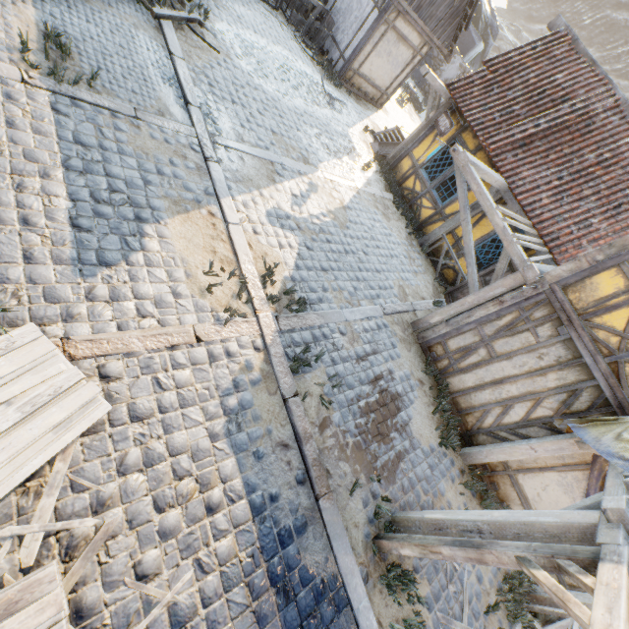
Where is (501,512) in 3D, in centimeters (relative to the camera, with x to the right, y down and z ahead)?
(241, 255, 405)

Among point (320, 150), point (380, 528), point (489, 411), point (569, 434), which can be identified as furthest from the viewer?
point (320, 150)

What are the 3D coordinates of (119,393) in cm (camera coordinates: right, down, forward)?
(-218, 88, 352)

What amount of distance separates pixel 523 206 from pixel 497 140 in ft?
6.82

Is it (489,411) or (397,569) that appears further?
(489,411)

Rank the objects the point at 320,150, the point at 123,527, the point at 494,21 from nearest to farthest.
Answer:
the point at 123,527 → the point at 320,150 → the point at 494,21

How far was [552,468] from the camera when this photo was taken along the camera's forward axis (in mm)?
6082

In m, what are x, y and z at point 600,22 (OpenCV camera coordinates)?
(57.90, -59.09, 63.56)

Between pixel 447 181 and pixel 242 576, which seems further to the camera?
pixel 447 181

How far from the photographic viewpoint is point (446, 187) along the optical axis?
33.1 ft

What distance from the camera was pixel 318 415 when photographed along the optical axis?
507cm

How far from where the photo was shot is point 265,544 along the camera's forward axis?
3781 mm

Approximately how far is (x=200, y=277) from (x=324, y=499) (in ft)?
12.2

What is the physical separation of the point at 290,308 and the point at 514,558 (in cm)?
432

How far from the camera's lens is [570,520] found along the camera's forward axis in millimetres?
3408

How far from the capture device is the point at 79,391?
127 inches

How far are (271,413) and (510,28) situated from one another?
7285 centimetres

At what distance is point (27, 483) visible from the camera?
9.19 ft

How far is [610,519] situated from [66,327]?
6.02m

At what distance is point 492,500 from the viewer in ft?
22.1

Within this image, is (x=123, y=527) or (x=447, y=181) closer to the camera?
(x=123, y=527)

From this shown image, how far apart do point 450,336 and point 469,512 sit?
3.84m

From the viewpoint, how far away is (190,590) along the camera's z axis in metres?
3.18
